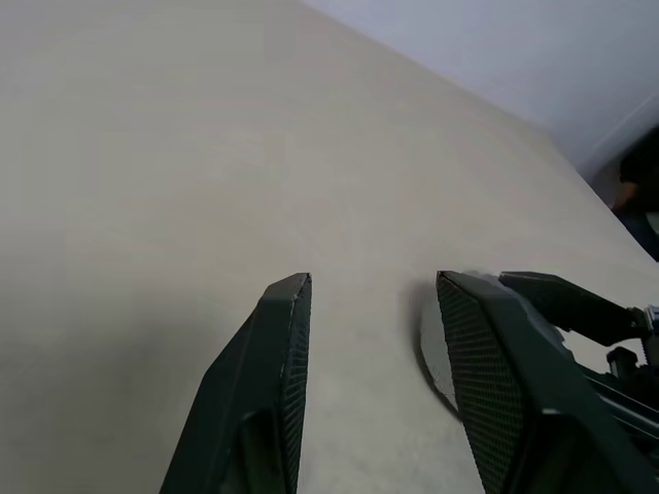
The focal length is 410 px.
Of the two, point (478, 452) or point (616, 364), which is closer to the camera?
point (478, 452)

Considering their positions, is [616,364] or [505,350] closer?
[505,350]

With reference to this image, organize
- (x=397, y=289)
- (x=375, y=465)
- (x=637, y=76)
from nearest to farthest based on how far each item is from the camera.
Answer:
(x=375, y=465)
(x=397, y=289)
(x=637, y=76)

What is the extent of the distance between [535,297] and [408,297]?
2.88 inches

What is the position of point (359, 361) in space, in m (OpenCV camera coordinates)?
(0.015, 0.054, 0.196)

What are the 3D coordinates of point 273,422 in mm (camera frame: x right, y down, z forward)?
(-8, 26, 61)

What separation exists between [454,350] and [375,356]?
11.3 cm

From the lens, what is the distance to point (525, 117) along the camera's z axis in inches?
33.91

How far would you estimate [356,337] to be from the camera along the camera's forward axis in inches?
8.10

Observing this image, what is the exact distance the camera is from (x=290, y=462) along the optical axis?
0.068 m

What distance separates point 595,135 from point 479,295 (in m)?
1.052

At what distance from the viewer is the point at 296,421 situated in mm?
72

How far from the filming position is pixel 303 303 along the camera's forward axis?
91mm

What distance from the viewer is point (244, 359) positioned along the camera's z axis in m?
0.068

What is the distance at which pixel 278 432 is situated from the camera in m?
0.062

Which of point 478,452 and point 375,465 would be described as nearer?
point 478,452

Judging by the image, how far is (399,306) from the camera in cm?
23.8

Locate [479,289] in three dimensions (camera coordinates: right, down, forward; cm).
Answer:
(3.1, 0.8, 8.3)

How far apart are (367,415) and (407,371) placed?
0.126ft

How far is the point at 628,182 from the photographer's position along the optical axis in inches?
35.81

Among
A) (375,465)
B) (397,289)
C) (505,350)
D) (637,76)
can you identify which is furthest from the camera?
(637,76)

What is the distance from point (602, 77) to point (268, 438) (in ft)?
3.424

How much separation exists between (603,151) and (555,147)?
18.2cm
